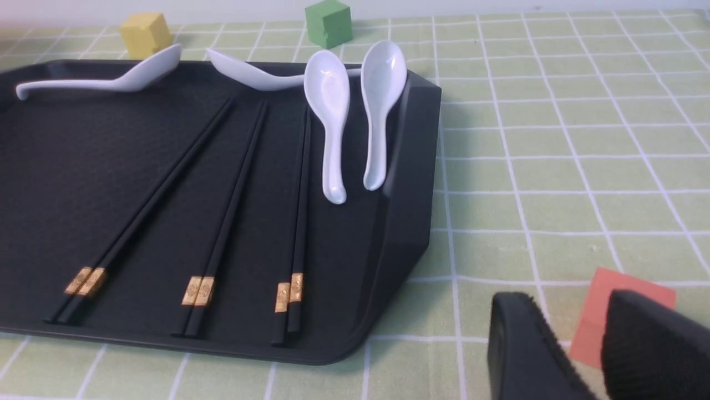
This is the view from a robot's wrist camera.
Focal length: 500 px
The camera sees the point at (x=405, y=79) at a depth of 0.428 m.
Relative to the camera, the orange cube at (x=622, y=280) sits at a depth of 0.281 m.
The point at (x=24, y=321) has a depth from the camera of 0.311 m.
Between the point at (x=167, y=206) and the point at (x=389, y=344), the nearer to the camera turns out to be the point at (x=389, y=344).
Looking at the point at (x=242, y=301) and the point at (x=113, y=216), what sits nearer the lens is the point at (x=242, y=301).
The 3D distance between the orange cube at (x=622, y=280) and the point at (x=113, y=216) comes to 0.348 m.
